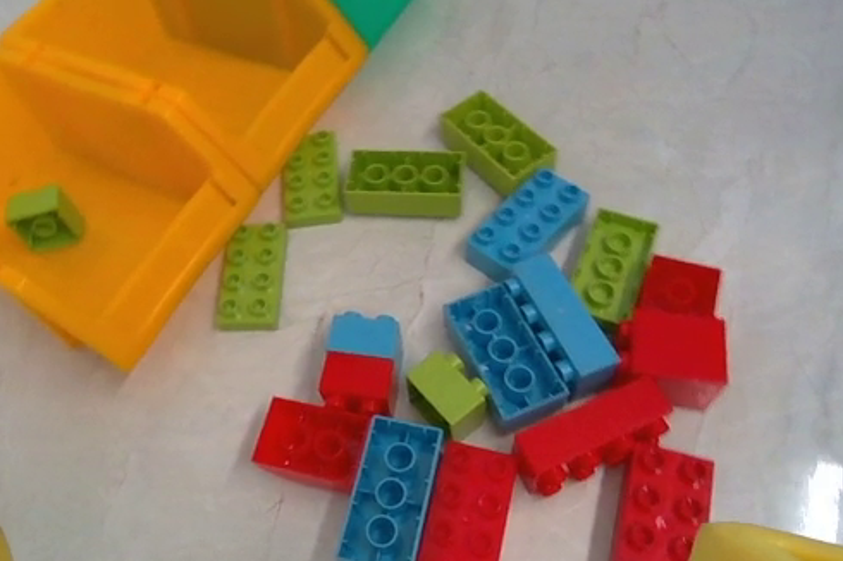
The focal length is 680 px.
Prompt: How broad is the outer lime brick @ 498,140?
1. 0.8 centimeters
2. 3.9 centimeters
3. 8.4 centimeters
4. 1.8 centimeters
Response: 2.

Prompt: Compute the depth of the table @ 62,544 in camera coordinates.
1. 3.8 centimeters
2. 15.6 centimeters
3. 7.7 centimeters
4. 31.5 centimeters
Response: 4.

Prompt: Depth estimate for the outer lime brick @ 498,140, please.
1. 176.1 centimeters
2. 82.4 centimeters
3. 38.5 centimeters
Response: 3.

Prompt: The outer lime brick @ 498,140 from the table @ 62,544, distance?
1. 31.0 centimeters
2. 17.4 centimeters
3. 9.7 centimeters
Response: 1.

